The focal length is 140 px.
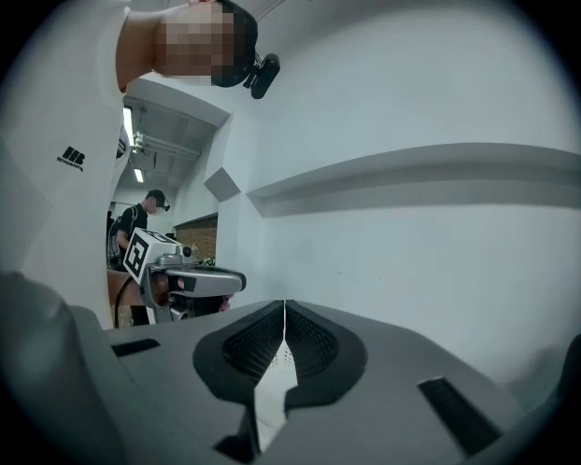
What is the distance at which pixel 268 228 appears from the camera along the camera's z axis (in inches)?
37.10

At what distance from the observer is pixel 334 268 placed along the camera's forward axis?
63.6 cm

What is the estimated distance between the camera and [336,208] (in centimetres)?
65.9

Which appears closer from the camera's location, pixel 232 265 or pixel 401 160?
pixel 401 160

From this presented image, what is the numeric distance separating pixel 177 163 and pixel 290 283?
139.14 inches

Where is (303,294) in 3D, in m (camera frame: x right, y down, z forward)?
(0.069, 0.337, 0.730)

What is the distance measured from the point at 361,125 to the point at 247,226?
83.2cm

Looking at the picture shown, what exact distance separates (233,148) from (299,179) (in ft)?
1.867

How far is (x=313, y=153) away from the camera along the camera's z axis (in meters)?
0.576

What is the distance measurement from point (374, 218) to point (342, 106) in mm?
523

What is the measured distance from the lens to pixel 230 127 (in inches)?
32.35

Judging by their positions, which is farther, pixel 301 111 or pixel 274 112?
pixel 274 112

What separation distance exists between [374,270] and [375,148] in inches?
18.13

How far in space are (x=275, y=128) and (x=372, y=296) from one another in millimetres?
1059

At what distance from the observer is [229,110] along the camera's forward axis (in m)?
0.842

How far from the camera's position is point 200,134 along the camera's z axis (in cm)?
185.6

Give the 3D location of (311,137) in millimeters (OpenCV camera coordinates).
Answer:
(101, -448, 591)

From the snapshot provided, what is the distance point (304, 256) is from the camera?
2.456ft

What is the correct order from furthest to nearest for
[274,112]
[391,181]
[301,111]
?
[274,112] → [301,111] → [391,181]

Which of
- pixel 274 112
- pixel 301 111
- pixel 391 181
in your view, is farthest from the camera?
pixel 274 112

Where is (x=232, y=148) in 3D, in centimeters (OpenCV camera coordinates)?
(-39.6, -56.9, 83.5)

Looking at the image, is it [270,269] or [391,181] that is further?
[270,269]

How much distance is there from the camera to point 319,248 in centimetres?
69.8
